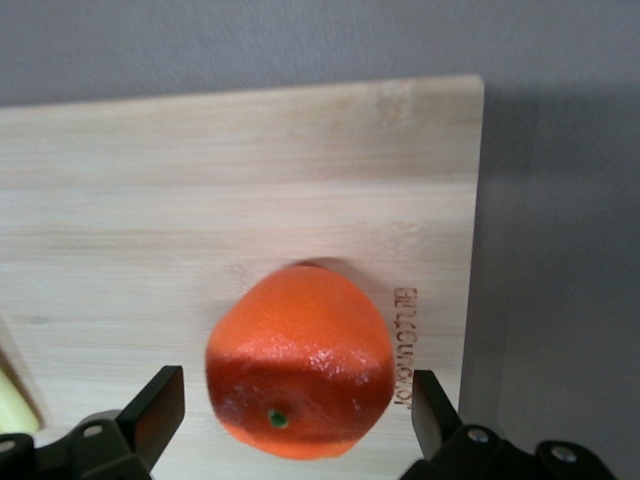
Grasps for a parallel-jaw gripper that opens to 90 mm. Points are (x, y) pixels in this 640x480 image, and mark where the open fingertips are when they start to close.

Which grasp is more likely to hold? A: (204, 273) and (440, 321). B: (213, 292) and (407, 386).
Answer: B

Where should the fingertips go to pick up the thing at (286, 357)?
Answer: [[196, 321], [413, 385]]

